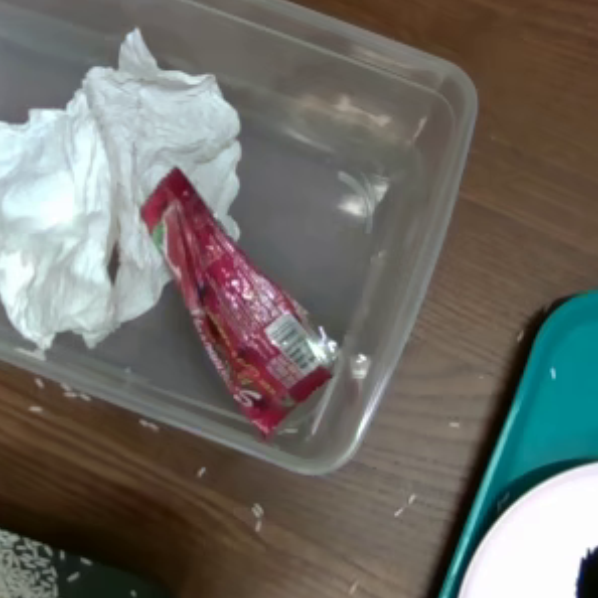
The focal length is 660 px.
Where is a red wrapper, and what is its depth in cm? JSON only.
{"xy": [272, 357], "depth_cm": 34.3}
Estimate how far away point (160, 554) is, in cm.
34.7
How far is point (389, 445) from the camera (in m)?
0.357
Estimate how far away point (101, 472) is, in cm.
35.4
